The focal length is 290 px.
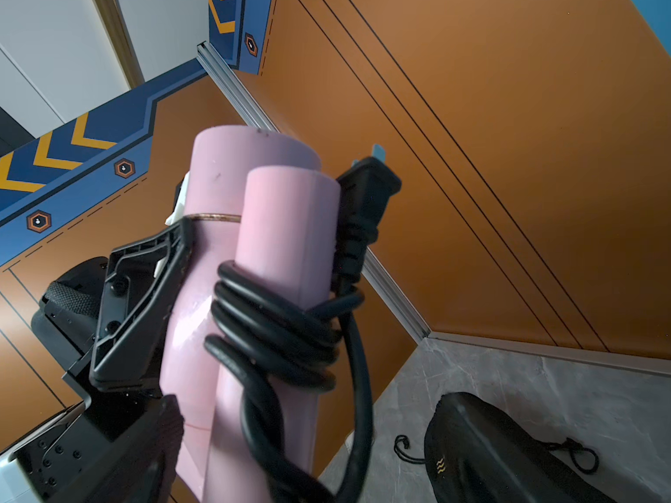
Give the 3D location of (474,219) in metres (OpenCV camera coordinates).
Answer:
(0.229, -0.050, 0.511)

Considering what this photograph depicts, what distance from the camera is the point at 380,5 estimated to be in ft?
1.291

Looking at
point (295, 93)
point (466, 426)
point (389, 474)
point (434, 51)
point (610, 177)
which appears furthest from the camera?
point (295, 93)

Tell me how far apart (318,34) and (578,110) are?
1.271ft

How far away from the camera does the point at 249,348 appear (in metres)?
0.079

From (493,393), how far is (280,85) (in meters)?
0.710

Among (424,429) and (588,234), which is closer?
(588,234)

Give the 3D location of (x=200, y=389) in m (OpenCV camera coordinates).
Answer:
(-0.054, 0.050, 0.113)

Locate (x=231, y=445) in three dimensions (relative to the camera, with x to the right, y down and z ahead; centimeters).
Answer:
(-3.0, 5.2, 8.3)

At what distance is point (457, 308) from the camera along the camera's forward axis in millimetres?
703

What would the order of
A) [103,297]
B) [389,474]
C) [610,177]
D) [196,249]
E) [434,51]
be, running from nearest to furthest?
[196,249], [103,297], [610,177], [434,51], [389,474]

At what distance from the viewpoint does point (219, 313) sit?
8.6cm

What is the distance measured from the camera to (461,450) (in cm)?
8.4

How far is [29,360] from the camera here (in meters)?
0.534

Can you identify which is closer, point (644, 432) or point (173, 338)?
point (173, 338)

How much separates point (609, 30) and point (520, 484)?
37.4 centimetres

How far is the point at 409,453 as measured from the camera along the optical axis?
0.551m

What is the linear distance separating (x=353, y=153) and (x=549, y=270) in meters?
0.385

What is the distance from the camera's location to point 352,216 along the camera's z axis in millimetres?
107

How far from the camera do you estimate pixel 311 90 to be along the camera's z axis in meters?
0.585

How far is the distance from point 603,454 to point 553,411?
0.073 meters

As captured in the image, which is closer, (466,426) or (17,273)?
(466,426)

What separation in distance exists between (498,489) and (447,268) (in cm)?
59.9
